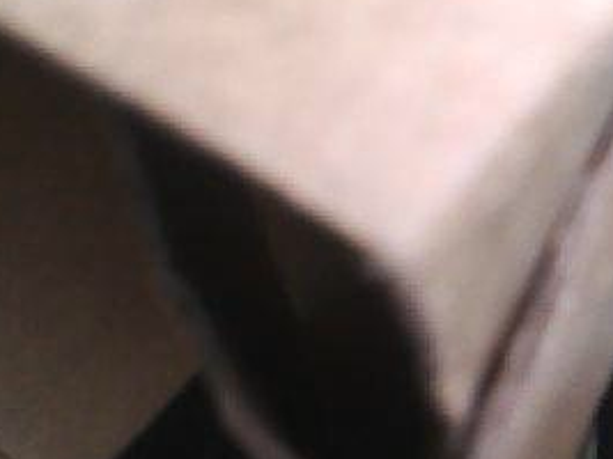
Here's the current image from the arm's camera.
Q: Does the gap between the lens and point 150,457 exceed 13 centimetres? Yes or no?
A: No.
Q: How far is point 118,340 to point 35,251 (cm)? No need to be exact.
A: 3 centimetres
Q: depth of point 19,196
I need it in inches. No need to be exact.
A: Somewhere near 11 inches.
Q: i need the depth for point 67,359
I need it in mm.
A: I'd say 255 millimetres.
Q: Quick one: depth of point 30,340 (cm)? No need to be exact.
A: It's roughly 26 centimetres from the lens.
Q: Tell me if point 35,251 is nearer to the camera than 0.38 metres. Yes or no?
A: Yes.
